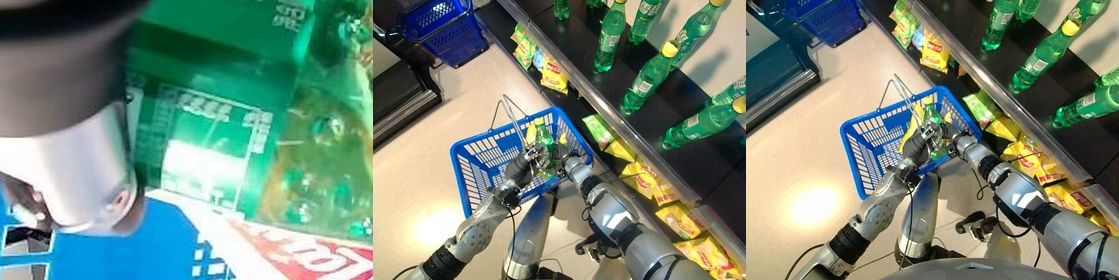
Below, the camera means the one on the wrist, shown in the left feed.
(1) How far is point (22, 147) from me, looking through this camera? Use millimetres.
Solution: 75 millimetres
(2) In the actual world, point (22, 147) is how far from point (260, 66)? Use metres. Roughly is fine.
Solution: 0.05 metres
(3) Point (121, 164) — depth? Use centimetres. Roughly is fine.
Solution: 9 centimetres
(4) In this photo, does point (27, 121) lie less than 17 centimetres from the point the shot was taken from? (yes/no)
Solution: Yes
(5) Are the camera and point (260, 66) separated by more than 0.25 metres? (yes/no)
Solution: No
